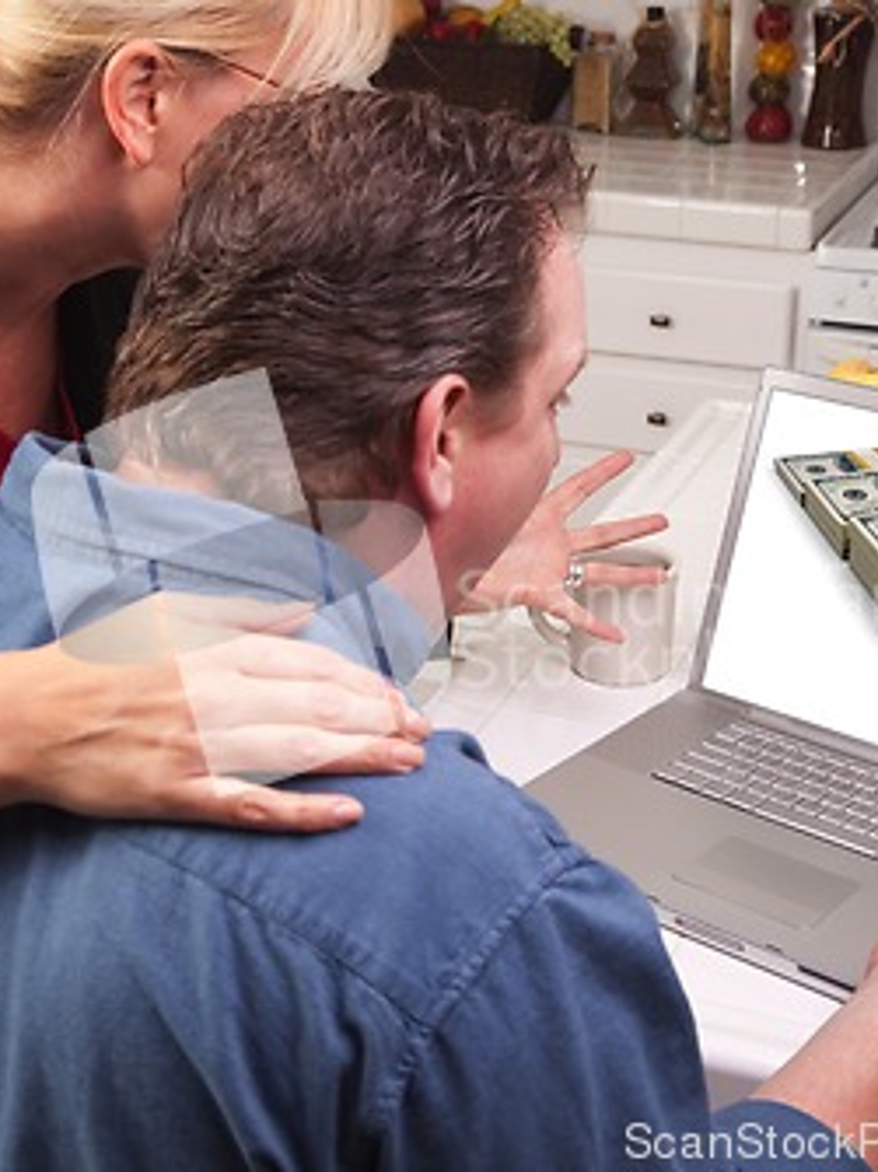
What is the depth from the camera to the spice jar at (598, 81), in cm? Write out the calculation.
Edges: (600, 30), (590, 132)
Actual span across the line of sight ≈ 21.9 cm
Span in pixels = √((600 − 590)² + (132 − 30)²) = 102 px
Focal length ≈ 1740 px
Distance = focal length × actual span ÷ span in pixels = 1740 × 21.9 ÷ 102 = 373.6 cm
